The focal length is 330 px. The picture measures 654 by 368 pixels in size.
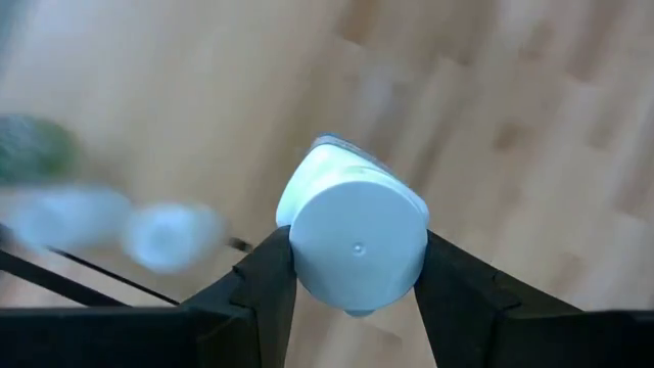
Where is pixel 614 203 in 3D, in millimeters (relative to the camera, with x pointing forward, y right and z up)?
(396, 345, -21)

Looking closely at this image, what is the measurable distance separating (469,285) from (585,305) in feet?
1.47

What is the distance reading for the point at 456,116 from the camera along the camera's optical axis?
0.39 meters

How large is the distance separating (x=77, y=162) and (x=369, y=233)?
1.370 ft

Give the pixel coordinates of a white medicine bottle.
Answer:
[352, 221]

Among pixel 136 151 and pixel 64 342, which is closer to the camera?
pixel 64 342

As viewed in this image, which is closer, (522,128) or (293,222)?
(293,222)

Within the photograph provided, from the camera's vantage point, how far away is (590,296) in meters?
0.40

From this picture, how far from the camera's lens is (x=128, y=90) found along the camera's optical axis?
37.9cm

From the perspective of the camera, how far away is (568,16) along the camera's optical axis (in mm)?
391

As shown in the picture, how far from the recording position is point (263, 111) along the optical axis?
0.38 m

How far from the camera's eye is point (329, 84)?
38.5 centimetres

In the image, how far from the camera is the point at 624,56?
0.39 meters

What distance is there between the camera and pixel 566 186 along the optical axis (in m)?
0.39

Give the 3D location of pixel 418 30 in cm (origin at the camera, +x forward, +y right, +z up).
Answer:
(38.6, 10.5, 18.4)

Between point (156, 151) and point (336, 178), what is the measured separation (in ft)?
1.16

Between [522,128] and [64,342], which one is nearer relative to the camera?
[64,342]

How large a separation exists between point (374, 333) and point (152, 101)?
374mm
